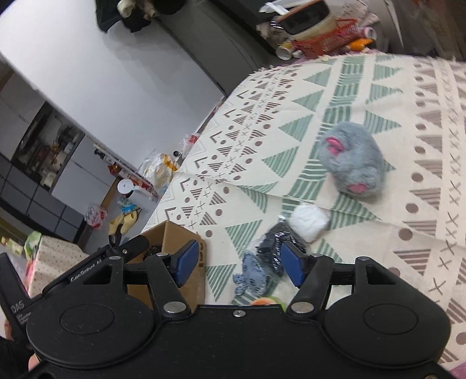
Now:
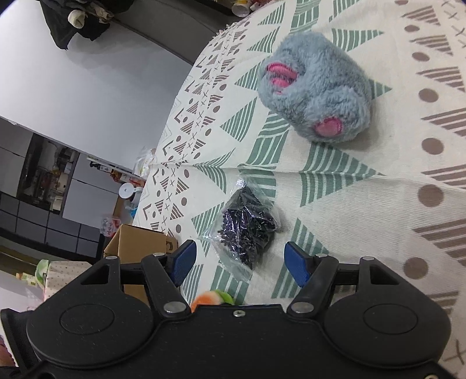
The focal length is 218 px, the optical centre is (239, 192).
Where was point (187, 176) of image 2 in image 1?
[226, 193]
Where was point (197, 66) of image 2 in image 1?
[237, 95]
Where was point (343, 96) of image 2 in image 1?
[371, 173]
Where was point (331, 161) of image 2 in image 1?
[351, 206]
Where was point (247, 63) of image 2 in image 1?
[291, 113]
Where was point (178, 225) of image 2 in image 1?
[209, 231]
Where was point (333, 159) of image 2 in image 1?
[353, 205]
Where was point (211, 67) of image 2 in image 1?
[254, 103]
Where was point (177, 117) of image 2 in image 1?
[213, 137]
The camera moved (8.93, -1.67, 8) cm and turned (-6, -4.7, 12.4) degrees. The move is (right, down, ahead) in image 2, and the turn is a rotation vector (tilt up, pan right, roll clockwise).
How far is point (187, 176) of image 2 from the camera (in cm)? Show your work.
Match in image 1: (226, 193)
Lens distortion: small
With the camera's turn undone = (226, 193) rotated by (6, 4.7, -12.4) degrees = (242, 171)
Disparity in x = 242 - 187 = 55 px
Pixels from centre = 242 - 239 = 3 px
Depth = (focal length × move right - pixels from centre × move ahead) / disparity = (218 × 8.93 - 3 × 8) / 55 = (1946.74 - 24) / 55 = 1922.74 / 55 = 35.0 cm
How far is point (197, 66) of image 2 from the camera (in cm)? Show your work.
Match in image 1: (237, 95)
Lens distortion: too large to triangulate
Depth by eye ≈ 51.5 cm
